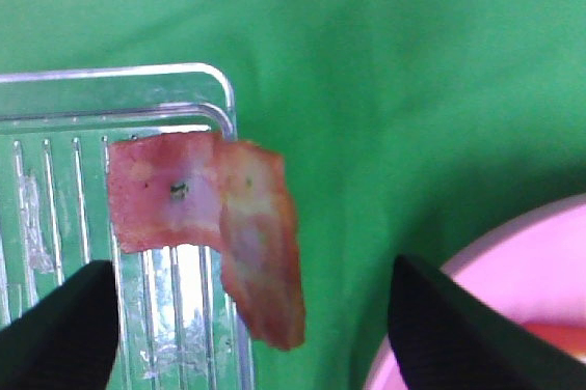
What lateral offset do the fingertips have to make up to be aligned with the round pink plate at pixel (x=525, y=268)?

Right: 3.9 inches.

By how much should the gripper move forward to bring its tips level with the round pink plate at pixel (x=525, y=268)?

2.3 inches.

